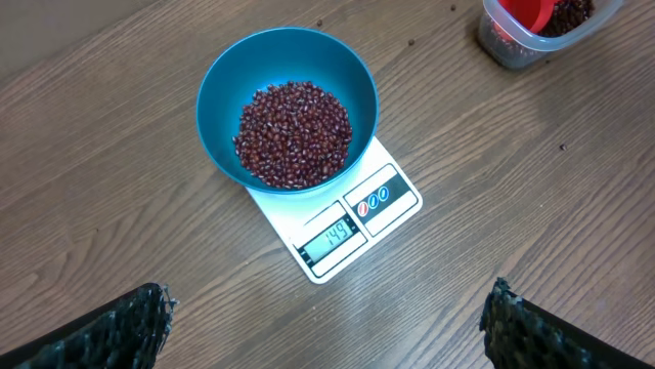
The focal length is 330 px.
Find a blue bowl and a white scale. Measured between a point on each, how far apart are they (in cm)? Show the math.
Blue bowl: pixel (280, 55), depth ≈ 34.8 cm
White scale: pixel (333, 220), depth ≈ 35.9 cm
Offset across the image ≈ 18.2 cm
Depth offset = 35.9 − 34.8 = 1.1 cm
Distance = √(offset across the image² + depth offset²) = √(18.2² + 1.1²) = 18.2 cm
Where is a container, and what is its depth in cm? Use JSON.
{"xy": [517, 47], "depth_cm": 38.1}
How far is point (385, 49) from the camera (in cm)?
43.7
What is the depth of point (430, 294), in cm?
35.9
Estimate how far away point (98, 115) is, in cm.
41.1
